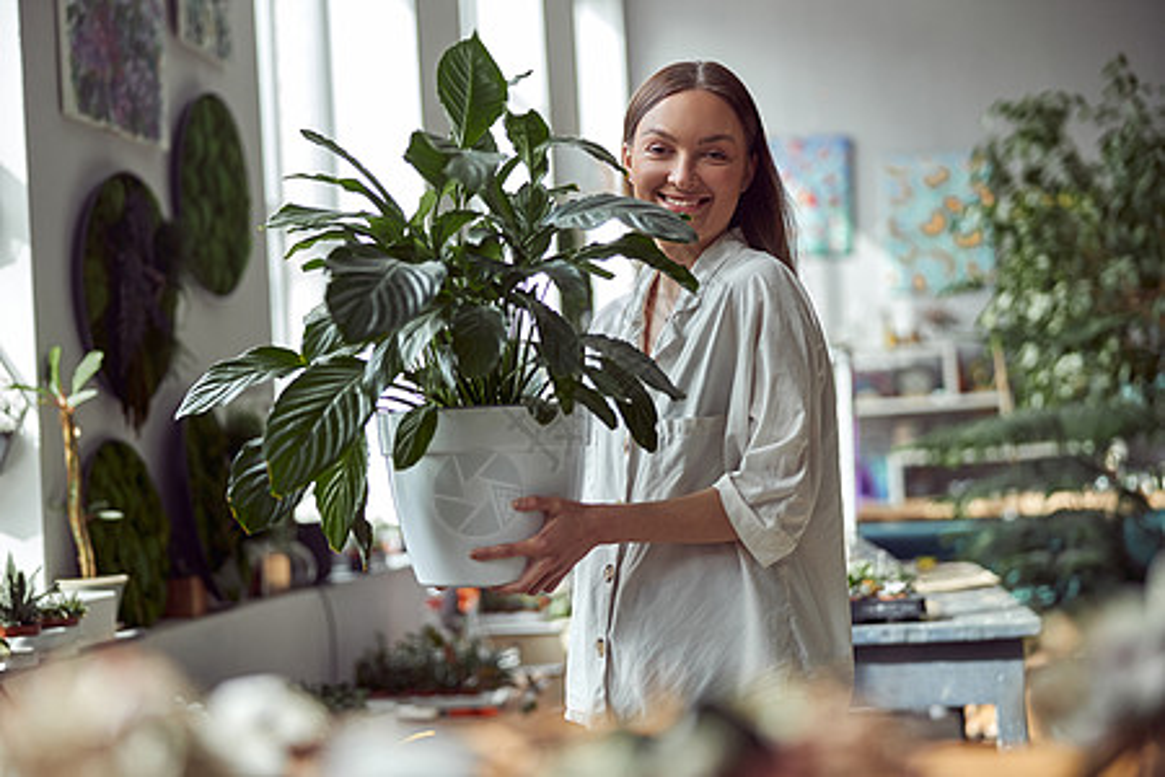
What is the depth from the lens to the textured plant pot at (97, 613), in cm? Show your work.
Edge pixels: (55, 581), (128, 581)
Actual span across the view ≈ 13.8 cm
Span in the image = 128 - 55 = 73 px
Focal length ≈ 1580 px
Distance = focal length * actual span / span in the image = 1580 * 13.8 / 73 = 298.7 cm
